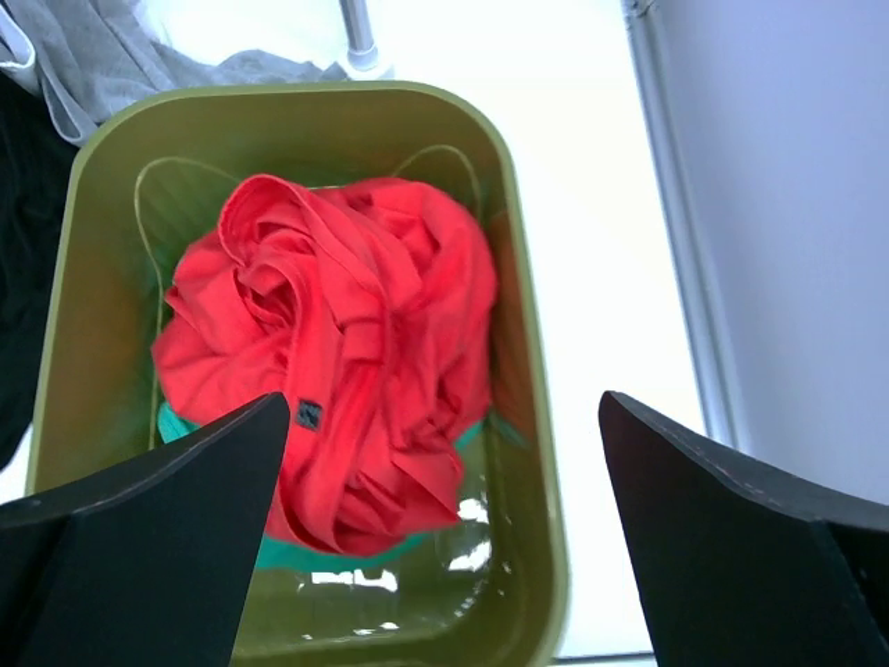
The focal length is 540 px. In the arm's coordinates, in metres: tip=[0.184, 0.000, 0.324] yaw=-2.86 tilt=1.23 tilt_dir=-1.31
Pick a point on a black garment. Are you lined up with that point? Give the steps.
Black garment: at (35, 159)
Spot straight below the gripper: (425, 478)
Offset right in the picture ≈ -0.297 m
Offset up in the picture ≈ 0.232 m
Picture right, in the arm's axes = (cos(yaw), sin(yaw)) = (cos(-2.86), sin(-2.86)) = (-0.961, -0.278)
Picture up, in the arm's axes = (-sin(yaw), cos(yaw)) = (0.278, -0.961)
Move = offset right * picture right + offset up * picture up = -0.297 * (-0.961, -0.278) + 0.232 * (0.278, -0.961) = (0.350, -0.140) m
New position = tip + move = (0.184, 0.000) + (0.350, -0.140) = (0.534, -0.140) m
Distance to move = sqrt(0.350^2 + (-0.140)^2) = 0.377 m
Lined up (within 0.02 m)? 0.377 >= 0.02, so no
